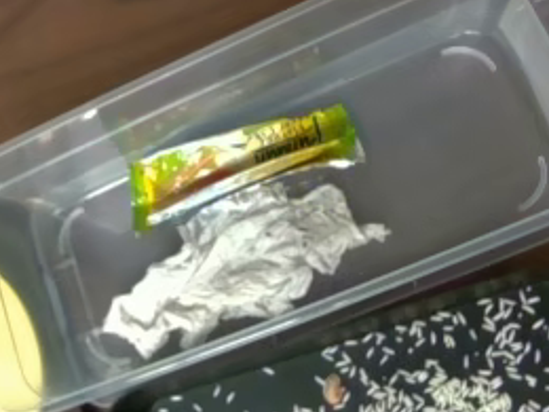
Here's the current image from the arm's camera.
depth of the spot at pixel [398, 146]
In inches, please. Reply in plain English. Answer: The z-distance from the camera to the spot at pixel [398, 146] is 15.6 in.
What's the distance to the spot at pixel [326, 184] from the camera position? In inches, please. Reply in plain English. Answer: Seen from the camera, the spot at pixel [326, 184] lies at a depth of 15.6 in.
Distance of the spot at pixel [404, 161] from the lens? In inches, please. Reply in plain English. Answer: From the lens, the spot at pixel [404, 161] is about 15.5 in away.
How far off is the spot at pixel [184, 165] from whoever took this picture? In inches, please. Reply in plain English. Answer: The distance from the camera to the spot at pixel [184, 165] is 15.5 in.
Are the camera and the spot at pixel [275, 320] separated by more than 30 in? Answer: no
what depth is the spot at pixel [362, 45] at
In inches, please. Reply in plain English. Answer: The distance between the lens and the spot at pixel [362, 45] is 15.5 in.
